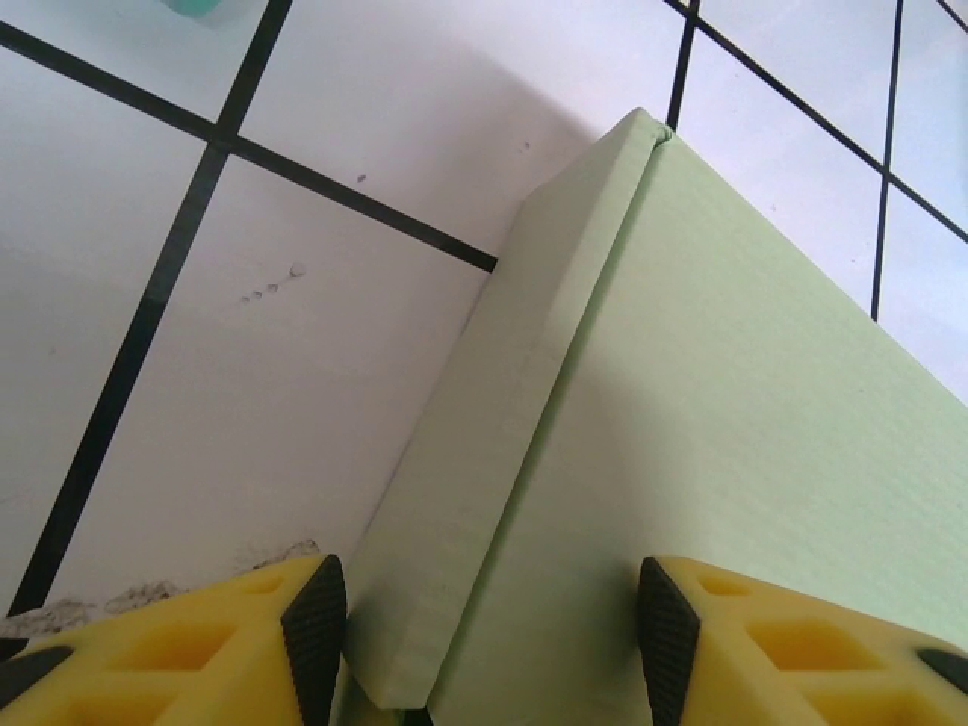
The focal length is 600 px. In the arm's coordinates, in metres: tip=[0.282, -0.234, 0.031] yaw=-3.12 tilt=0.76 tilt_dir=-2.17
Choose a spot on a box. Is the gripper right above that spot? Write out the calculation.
Box: pixel (726, 425)
Spot straight below the gripper: (490, 584)
Error right in the picture: about 0.040 m
Error up in the picture: about 0.026 m
Picture right, in the arm's axes = (cos(yaw), sin(yaw)) = (cos(-3.12), sin(-3.12)) = (-1.000, -0.022)
Picture up, in the arm's axes = (-sin(yaw), cos(yaw)) = (0.022, -1.000)
Move = error right * picture right + error up * picture up = 0.040 * (-1.000, -0.022) + 0.026 * (0.022, -1.000) = (-0.039, -0.027) m
Goal = tip + move = (0.282, -0.234) + (-0.039, -0.027) = (0.243, -0.261) m
Distance to move = sqrt((-0.039)^2 + (-0.027)^2) = 0.047 m
Lined up (within 0.02 m)? 0.047 >= 0.02, so no
